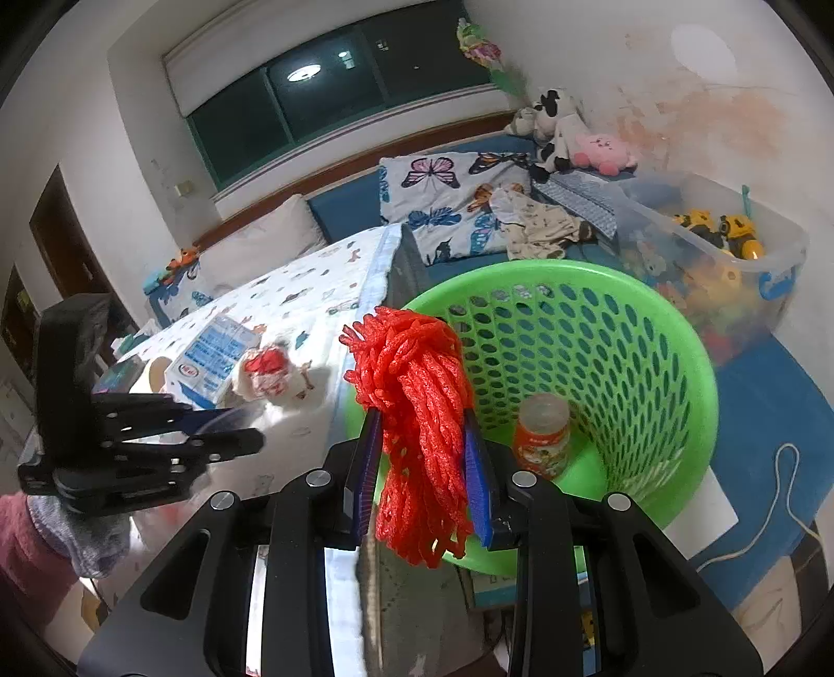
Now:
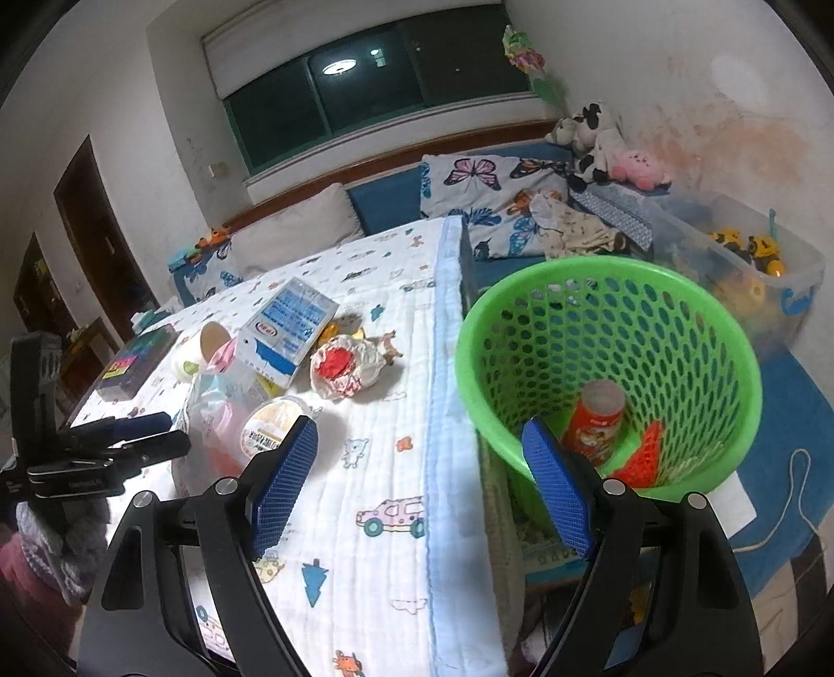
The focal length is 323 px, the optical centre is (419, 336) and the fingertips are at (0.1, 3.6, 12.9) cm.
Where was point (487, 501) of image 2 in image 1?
[365, 547]
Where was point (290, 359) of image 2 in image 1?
[210, 398]
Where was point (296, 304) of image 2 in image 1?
[218, 341]
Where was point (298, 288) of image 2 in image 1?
[222, 323]
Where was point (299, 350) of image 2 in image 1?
[219, 388]
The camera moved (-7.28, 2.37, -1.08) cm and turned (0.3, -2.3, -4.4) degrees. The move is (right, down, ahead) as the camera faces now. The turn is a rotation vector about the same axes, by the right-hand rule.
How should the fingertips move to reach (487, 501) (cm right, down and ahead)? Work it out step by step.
In image 1: (365, 547)
Lens distortion: too large to triangulate
Estimated depth ≈ 16.4 cm
Right of the camera ≈ 3.9 cm
Down from the camera ≈ 9.5 cm
Offset = (right, down, depth) - fingertips = (3.9, 9.5, 16.4) - (0.1, 3.6, 12.9) = (3.8, 5.9, 3.5) cm
Between the fingers? no
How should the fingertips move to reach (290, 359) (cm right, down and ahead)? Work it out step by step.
In image 1: (210, 398)
Lens distortion: too large to triangulate
Estimated depth ≈ 26.2 cm
Right of the camera ≈ -11.1 cm
Down from the camera ≈ 2.0 cm
Offset = (right, down, depth) - fingertips = (-11.1, 2.0, 26.2) - (0.1, 3.6, 12.9) = (-11.2, -1.6, 13.3) cm
Between the fingers? no
